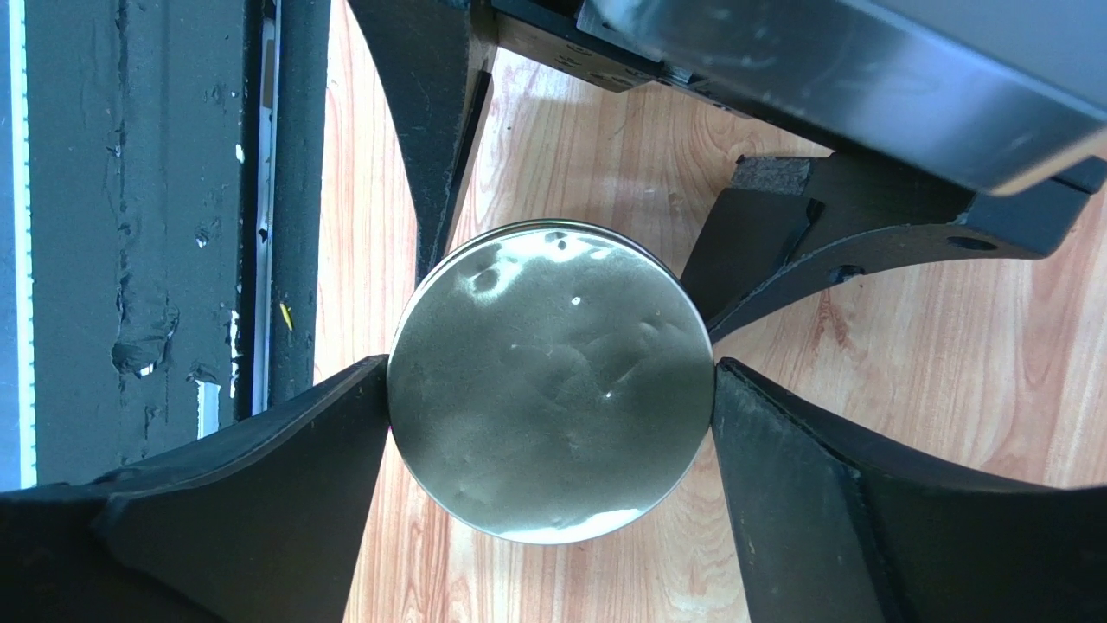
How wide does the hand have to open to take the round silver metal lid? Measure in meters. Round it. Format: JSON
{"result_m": 0.08}
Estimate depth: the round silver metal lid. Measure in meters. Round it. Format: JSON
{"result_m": 0.13}
